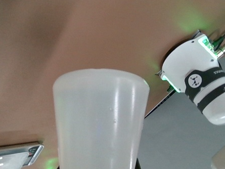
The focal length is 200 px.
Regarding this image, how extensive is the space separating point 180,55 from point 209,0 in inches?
6.03

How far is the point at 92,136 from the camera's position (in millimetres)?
115

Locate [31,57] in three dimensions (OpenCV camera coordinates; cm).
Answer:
(-15.8, -5.3, 38.6)

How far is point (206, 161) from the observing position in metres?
1.248

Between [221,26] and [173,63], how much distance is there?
7.64 inches

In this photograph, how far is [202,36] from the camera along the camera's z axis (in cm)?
57.4

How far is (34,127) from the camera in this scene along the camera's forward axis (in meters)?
0.578

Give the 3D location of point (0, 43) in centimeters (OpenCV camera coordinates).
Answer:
(-19.2, -6.9, 33.8)

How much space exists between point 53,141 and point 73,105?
648 millimetres

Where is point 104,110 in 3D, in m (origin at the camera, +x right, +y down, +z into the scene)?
(-0.004, 0.015, 0.114)

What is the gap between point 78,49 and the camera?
16.74 inches

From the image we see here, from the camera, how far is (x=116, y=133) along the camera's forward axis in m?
0.117

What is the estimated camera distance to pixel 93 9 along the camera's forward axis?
368 millimetres

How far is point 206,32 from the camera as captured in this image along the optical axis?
1.957 feet

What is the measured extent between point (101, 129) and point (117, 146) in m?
0.015

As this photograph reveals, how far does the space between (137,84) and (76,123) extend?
44mm

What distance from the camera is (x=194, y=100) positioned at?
539 mm

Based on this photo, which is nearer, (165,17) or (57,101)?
(57,101)

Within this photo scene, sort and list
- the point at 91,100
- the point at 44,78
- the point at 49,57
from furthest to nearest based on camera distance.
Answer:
the point at 44,78 > the point at 49,57 > the point at 91,100

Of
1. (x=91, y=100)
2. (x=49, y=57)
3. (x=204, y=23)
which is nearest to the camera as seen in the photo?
(x=91, y=100)

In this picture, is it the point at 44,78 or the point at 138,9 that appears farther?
the point at 44,78

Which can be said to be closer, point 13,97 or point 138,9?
point 138,9

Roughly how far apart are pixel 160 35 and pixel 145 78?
0.561ft
